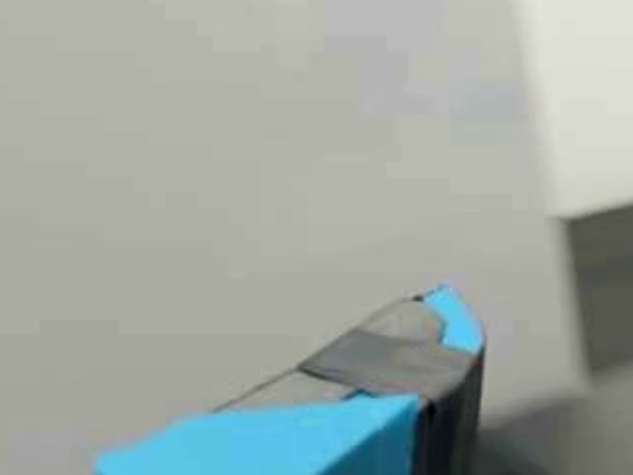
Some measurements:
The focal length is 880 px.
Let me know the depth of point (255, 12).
31.6 cm.

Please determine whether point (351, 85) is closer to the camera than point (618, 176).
Yes.

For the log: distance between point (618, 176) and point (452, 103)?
95.7 cm.

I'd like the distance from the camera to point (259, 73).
31.9 cm.

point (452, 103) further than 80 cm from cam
No.

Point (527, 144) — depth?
37.2 cm.

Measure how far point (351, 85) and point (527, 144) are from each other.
8.7 cm.

